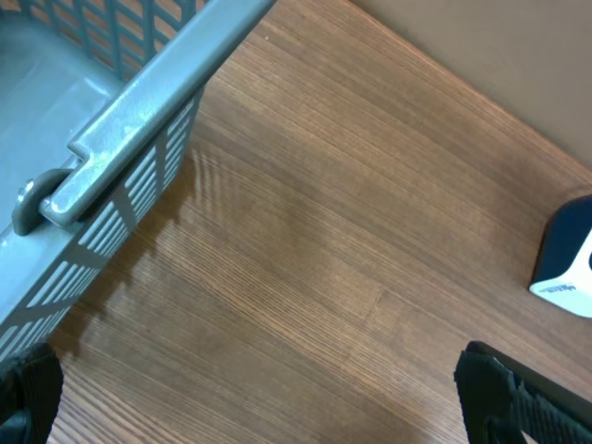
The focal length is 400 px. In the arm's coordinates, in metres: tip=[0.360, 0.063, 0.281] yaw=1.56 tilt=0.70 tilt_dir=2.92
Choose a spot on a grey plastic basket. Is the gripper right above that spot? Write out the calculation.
Grey plastic basket: at (1, 94)
Going straight down, the gripper lands at: (203, 328)
Gap right in the picture ≈ -0.193 m
Gap up in the picture ≈ 0.204 m
Picture right, in the arm's axes = (cos(yaw), sin(yaw)) = (cos(1.56), sin(1.56)) = (0.011, 1.000)
Picture up, in the arm's axes = (-sin(yaw), cos(yaw)) = (-1.000, 0.011)
Move = gap right · picture right + gap up · picture up = -0.193 · (0.011, 1.000) + 0.204 · (-1.000, 0.011) = (-0.206, -0.191) m
Goal = tip + move = (0.360, 0.063) + (-0.206, -0.191) = (0.154, -0.128) m
Length of the move = √((-0.206)² + (-0.191)²) = 0.281 m
Lined up (within 0.02 m)? 0.281 ≥ 0.02, so no
